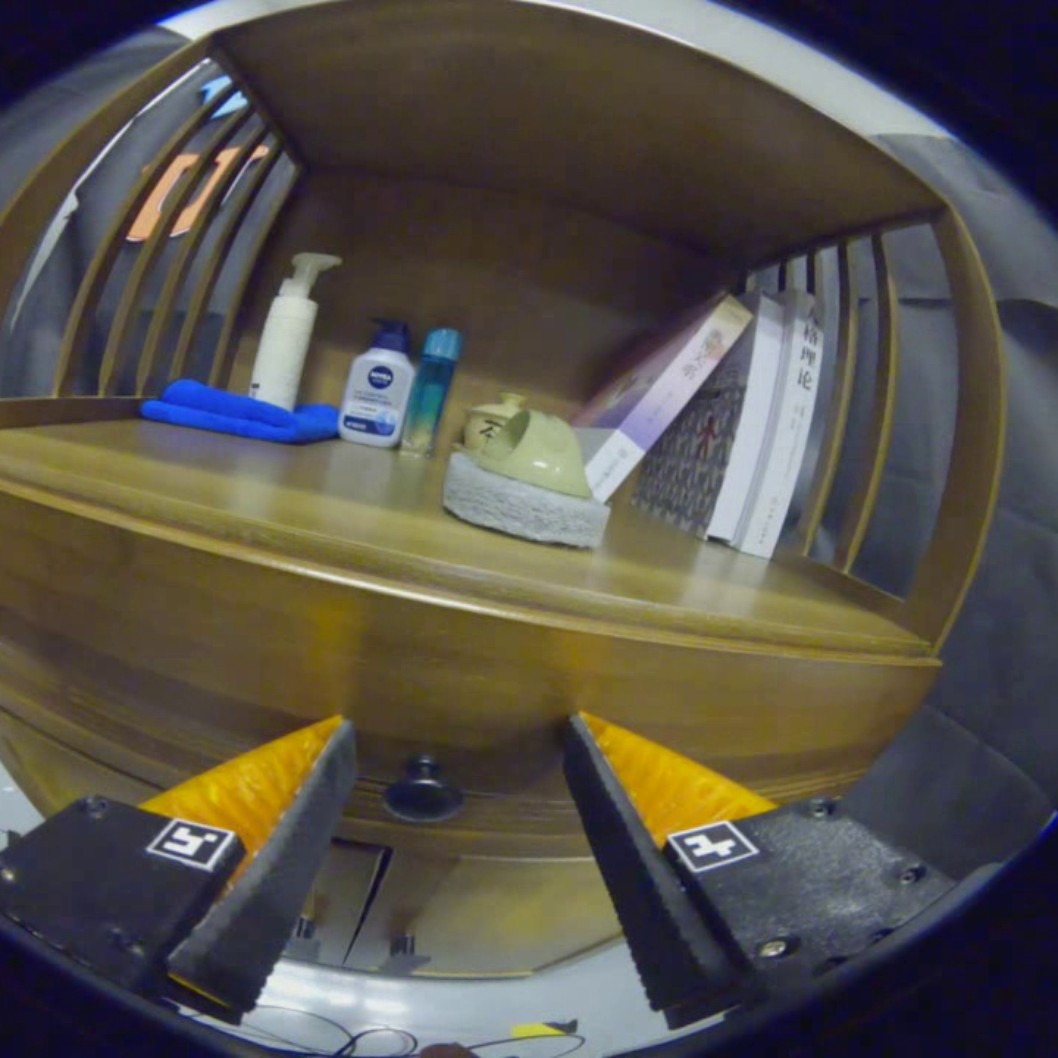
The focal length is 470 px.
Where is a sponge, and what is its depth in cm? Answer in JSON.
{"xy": [542, 516], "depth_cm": 18.0}
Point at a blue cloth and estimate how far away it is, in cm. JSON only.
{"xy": [196, 406], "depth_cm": 30.8}
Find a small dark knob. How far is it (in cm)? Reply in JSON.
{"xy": [419, 798], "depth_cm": 12.7}
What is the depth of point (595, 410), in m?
0.410
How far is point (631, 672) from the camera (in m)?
0.134
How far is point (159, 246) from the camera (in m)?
0.225
